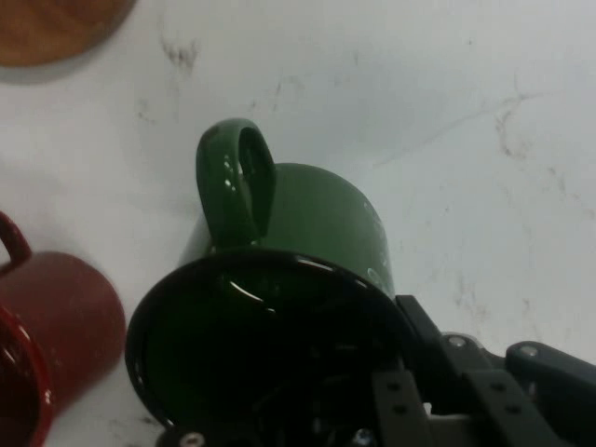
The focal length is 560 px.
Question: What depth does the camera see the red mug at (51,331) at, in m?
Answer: roughly 0.276 m

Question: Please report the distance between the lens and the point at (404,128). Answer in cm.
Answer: roughly 29.7 cm

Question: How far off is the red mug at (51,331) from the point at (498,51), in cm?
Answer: roughly 26.1 cm

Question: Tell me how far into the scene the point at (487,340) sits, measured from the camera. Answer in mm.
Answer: roughly 308 mm

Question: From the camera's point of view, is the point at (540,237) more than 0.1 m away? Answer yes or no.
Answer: yes

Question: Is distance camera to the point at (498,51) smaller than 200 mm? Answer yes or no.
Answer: no

